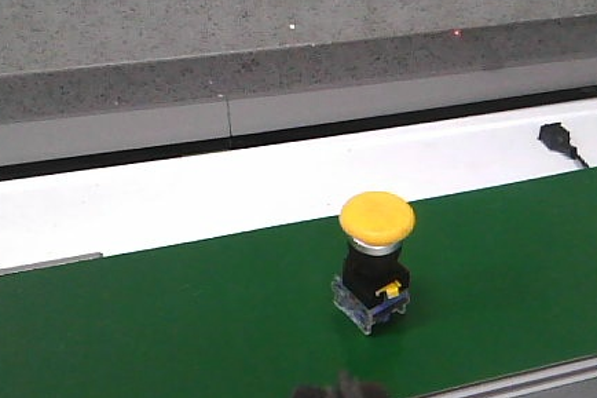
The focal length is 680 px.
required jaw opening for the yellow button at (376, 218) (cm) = 3.7
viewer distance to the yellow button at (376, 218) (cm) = 33.8
